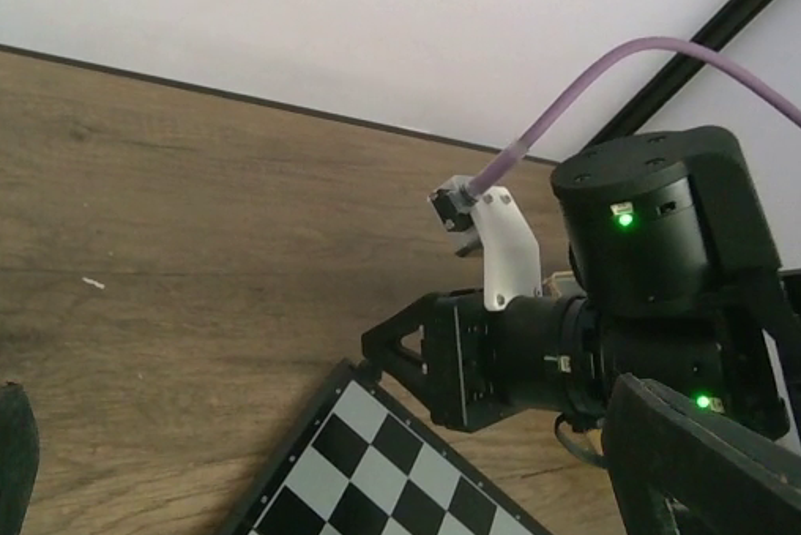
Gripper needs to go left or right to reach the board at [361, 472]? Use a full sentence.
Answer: For alignment with the board, the direction of travel is right.
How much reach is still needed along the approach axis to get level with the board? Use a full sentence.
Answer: The board lies ahead of the gripper tips, along the gripper axis, by 204 mm.
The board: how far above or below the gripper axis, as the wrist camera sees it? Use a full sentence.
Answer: From the hand camera's perspective, the board is offset from the gripper centerline by 247 mm down.
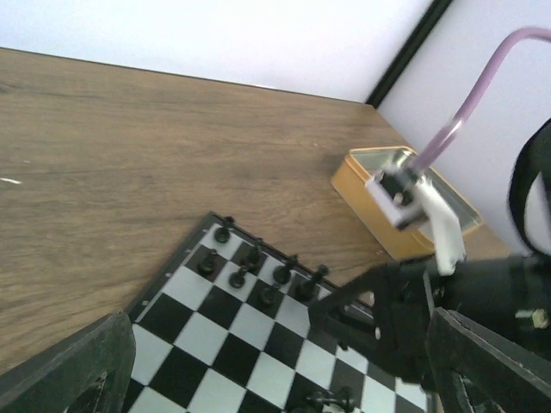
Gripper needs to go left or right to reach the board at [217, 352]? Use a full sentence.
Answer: For alignment with the board, the direction of travel is left.
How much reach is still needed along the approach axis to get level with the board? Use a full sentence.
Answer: The board lies ahead of the gripper tips, along the gripper axis, by 117 mm.
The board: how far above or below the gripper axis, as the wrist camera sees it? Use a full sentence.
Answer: From the hand camera's perspective, the board is offset from the gripper centerline by 137 mm down.
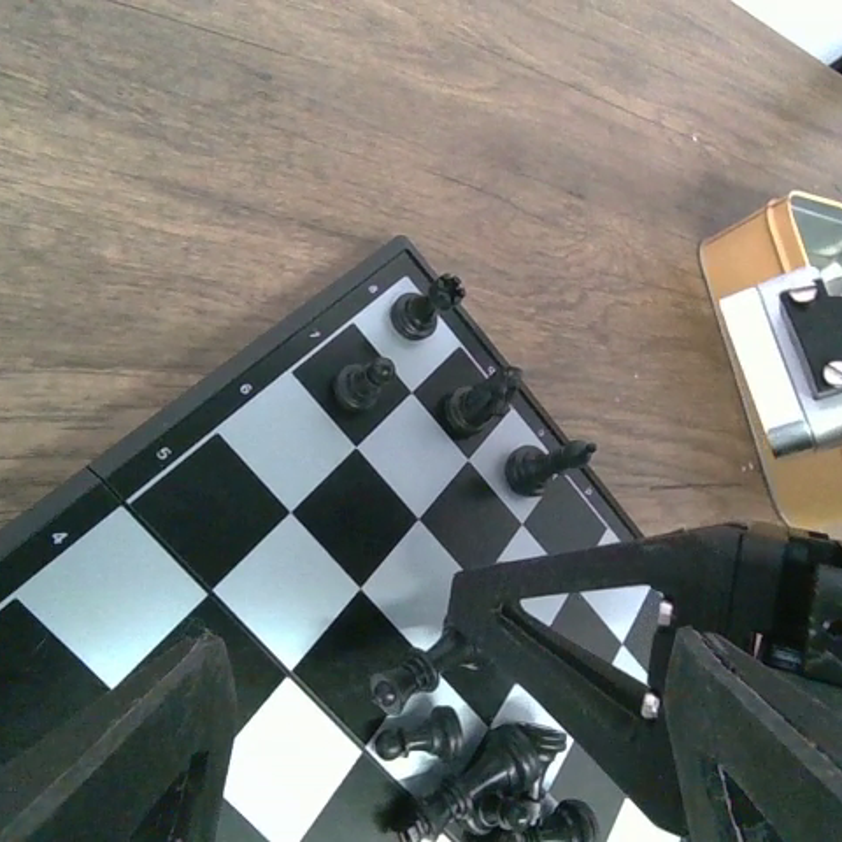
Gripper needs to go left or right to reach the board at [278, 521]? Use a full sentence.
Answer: For alignment with the board, the direction of travel is left.
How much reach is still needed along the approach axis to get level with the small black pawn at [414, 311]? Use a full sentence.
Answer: The small black pawn at [414, 311] lies ahead of the gripper tips, along the gripper axis, by 164 mm.
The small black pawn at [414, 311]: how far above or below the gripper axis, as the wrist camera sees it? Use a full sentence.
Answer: From the hand camera's perspective, the small black pawn at [414, 311] is offset from the gripper centerline by 7 mm up.
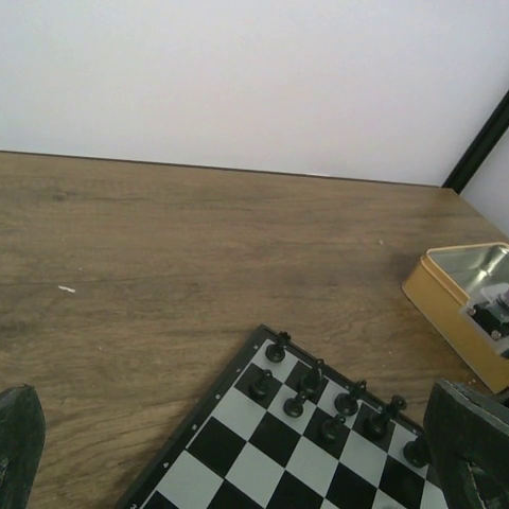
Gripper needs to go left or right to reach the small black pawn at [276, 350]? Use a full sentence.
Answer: For alignment with the small black pawn at [276, 350], the direction of travel is right.
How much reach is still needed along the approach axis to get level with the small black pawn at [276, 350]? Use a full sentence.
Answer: The small black pawn at [276, 350] lies ahead of the gripper tips, along the gripper axis, by 221 mm.
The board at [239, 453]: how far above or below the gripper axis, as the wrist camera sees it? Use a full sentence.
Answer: From the hand camera's perspective, the board is offset from the gripper centerline by 174 mm down.
